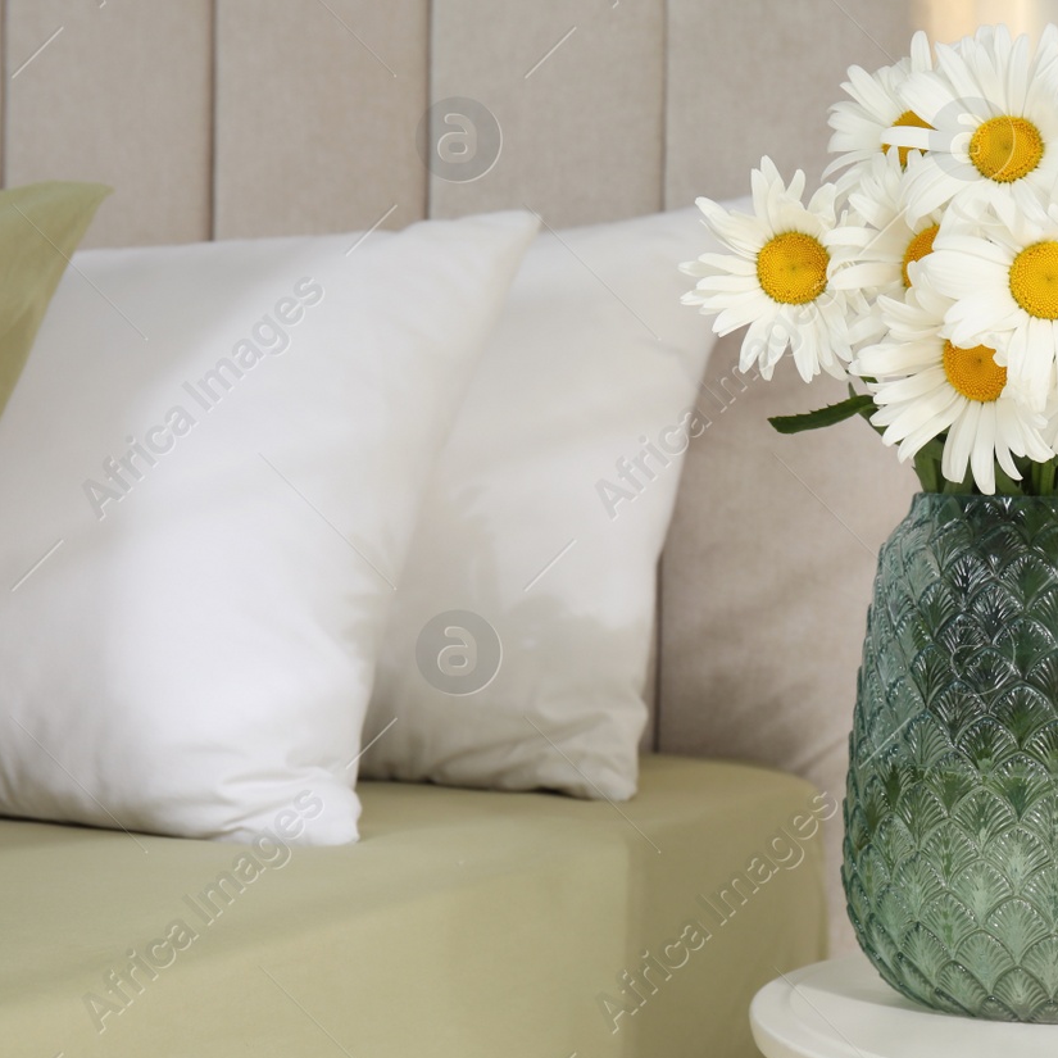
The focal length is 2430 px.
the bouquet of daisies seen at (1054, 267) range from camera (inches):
36.8
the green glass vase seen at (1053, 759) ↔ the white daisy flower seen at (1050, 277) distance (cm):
19.4
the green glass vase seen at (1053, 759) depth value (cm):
96.9
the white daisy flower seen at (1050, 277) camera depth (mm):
934
